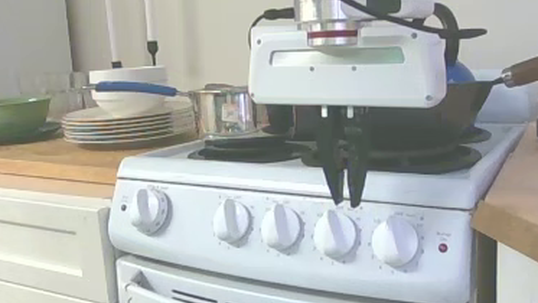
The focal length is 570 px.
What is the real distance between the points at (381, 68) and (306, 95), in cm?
8.3
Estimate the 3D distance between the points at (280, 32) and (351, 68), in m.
0.085
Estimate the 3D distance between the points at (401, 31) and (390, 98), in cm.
6.2
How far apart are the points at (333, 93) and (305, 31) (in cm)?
6.7
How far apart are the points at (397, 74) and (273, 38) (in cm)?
13.5
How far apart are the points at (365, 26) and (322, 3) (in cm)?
4.4
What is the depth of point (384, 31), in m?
0.498
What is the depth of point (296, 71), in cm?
56.0
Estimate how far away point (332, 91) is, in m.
0.542
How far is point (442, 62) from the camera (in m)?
0.509
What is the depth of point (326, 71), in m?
0.543
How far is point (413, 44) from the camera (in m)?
0.490
